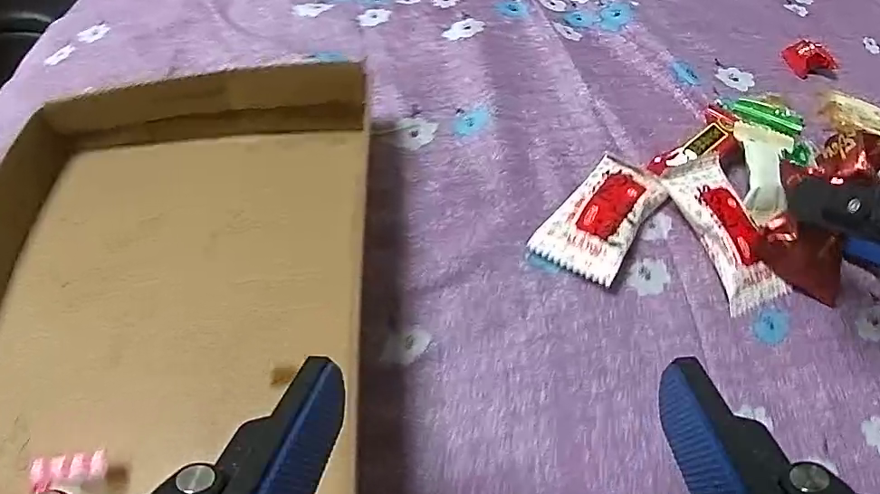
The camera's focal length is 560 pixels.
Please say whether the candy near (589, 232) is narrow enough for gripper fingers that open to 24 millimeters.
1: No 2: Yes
1: No
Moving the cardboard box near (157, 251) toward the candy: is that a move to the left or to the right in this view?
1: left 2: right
2: right
